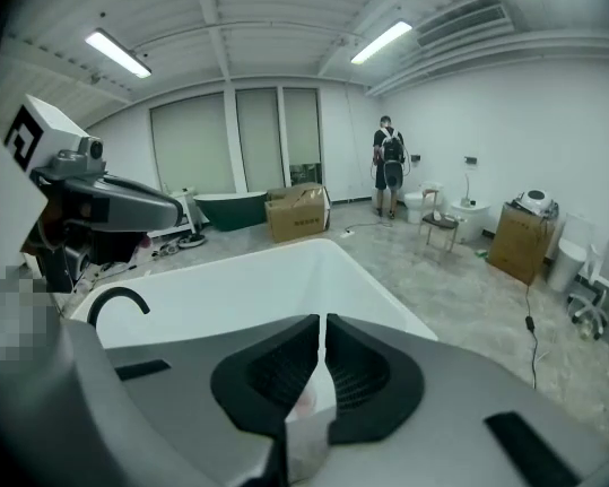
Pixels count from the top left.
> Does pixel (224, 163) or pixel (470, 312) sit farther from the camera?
For pixel (224, 163) versus pixel (470, 312), the deeper object is pixel (224, 163).
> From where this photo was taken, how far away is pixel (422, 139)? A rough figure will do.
Pixel (422, 139) appears at a camera distance of 2.4 m.
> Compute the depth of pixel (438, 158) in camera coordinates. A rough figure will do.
From the lens, pixel (438, 158) is about 2.2 m away.
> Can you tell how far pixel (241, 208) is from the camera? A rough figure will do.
The camera is separated from pixel (241, 208) by 2.8 m.
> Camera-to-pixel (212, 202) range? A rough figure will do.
Seen from the camera, pixel (212, 202) lies at a depth of 2.6 m.
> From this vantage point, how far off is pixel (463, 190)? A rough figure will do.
The camera sees pixel (463, 190) at a depth of 1.9 m.
